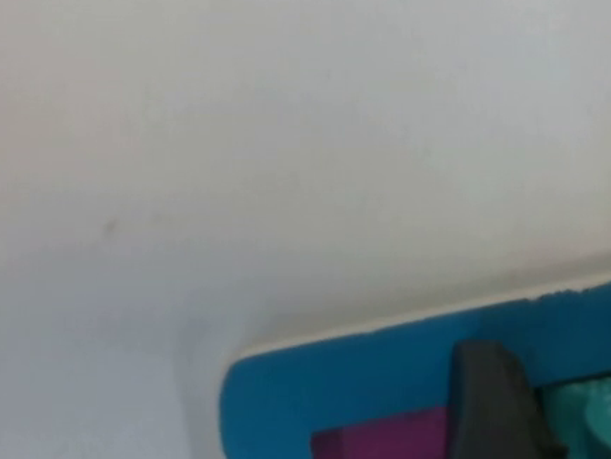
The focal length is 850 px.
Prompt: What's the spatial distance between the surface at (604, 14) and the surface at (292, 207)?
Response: ~56mm

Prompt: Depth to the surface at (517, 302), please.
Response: 125mm, roughly.

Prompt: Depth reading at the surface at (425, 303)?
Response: I'd estimate 133mm.

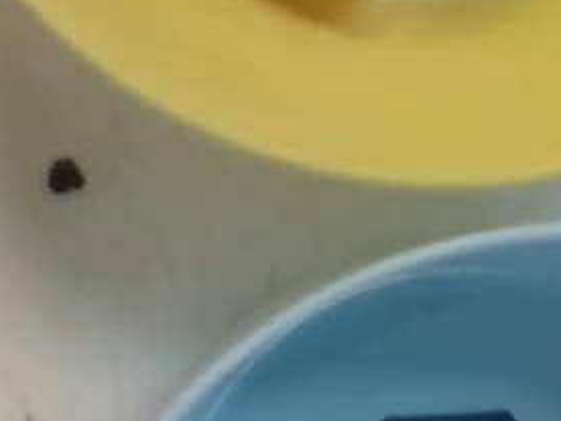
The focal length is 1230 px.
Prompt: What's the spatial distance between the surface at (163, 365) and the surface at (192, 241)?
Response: ~19mm

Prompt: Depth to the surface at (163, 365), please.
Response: 179mm, roughly.

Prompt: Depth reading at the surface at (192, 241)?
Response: I'd estimate 175mm.

